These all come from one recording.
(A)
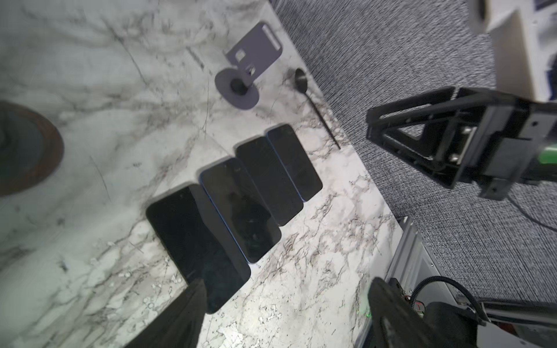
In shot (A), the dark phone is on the left.
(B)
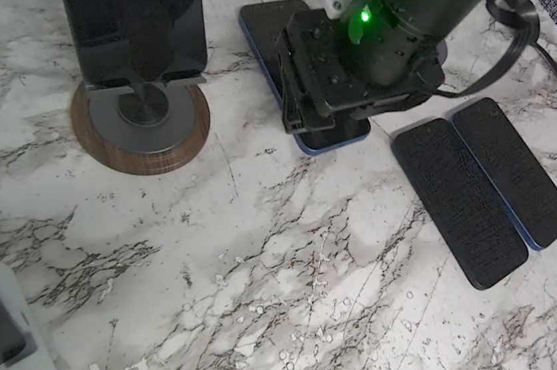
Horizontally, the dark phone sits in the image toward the right.
